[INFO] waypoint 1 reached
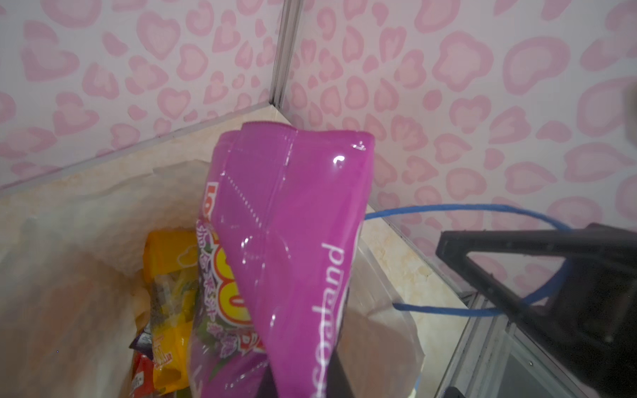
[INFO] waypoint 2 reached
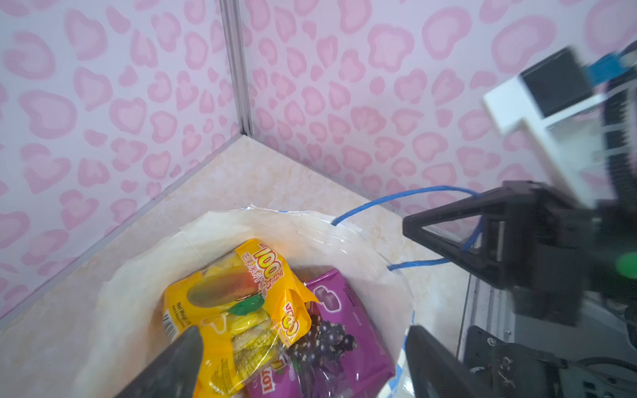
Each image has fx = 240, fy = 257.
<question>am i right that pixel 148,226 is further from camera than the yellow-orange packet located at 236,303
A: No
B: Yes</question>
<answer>B</answer>
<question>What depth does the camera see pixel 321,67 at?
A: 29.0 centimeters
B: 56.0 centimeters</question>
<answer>B</answer>
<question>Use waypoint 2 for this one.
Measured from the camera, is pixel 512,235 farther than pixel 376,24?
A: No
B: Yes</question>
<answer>A</answer>
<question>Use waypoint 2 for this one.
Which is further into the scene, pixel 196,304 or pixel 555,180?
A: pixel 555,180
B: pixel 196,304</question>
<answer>B</answer>
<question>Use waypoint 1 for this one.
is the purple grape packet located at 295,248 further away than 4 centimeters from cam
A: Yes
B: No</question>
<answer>A</answer>
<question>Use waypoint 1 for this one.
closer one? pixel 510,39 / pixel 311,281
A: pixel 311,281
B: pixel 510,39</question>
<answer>A</answer>
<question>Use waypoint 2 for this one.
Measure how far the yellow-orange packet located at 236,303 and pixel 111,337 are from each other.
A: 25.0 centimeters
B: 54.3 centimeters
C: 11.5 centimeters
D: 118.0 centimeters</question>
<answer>C</answer>
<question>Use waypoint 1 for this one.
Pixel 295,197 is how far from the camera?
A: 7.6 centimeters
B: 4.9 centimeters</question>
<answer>A</answer>
